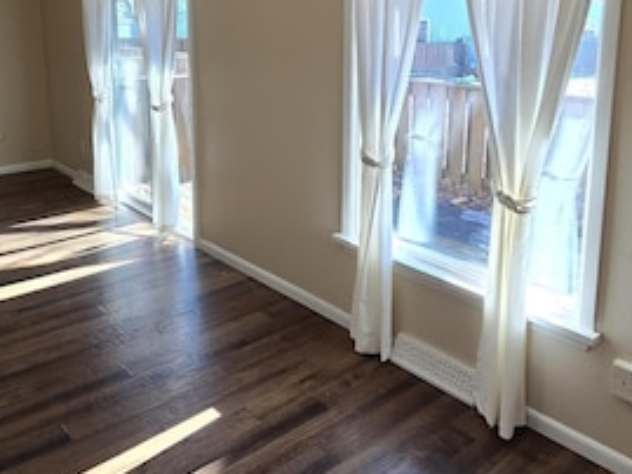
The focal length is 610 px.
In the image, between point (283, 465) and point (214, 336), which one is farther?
point (214, 336)

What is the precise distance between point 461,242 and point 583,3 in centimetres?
119

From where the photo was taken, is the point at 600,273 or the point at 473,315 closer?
the point at 600,273

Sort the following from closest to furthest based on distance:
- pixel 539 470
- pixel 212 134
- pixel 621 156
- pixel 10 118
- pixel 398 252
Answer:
1. pixel 621 156
2. pixel 539 470
3. pixel 398 252
4. pixel 212 134
5. pixel 10 118

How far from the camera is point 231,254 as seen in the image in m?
3.96

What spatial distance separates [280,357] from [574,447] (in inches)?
50.6

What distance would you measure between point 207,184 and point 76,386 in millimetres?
1561

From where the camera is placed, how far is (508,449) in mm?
2357

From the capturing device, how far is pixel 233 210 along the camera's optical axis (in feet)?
12.6

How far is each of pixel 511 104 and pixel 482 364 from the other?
3.32 feet

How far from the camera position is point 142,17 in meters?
4.08

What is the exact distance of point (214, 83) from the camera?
3.67 meters

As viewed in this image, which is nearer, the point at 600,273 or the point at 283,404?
the point at 600,273

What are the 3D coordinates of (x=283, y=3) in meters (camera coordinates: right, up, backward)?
(-0.17, 1.23, -3.02)

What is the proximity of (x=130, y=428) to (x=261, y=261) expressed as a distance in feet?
4.44

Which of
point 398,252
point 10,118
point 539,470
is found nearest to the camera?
point 539,470

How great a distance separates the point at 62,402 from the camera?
2.71 metres

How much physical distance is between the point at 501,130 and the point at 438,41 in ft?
1.93

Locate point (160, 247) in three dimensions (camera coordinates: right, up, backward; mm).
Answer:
(-1025, -21, -4270)

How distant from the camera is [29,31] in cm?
580

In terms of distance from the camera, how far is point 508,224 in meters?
2.18

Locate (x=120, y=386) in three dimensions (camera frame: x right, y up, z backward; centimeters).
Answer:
(-81, -59, -280)

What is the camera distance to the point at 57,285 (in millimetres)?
3714
